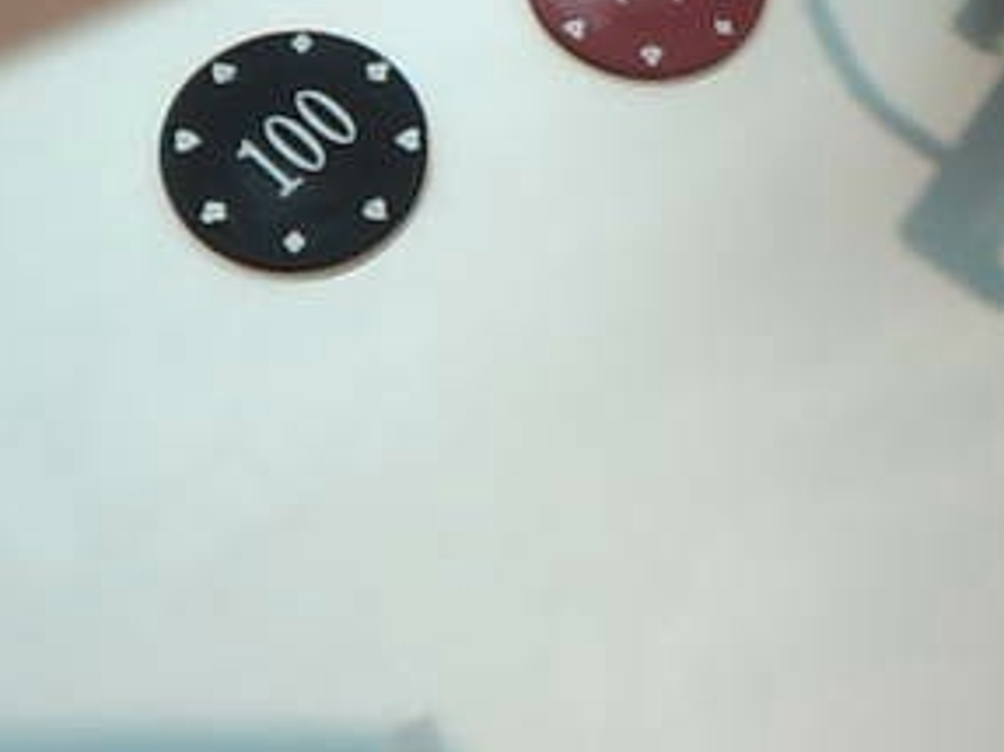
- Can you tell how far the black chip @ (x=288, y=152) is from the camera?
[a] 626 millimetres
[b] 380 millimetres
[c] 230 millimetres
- [c]
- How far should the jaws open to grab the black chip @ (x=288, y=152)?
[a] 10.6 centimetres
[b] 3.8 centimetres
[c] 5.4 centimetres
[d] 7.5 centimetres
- [b]
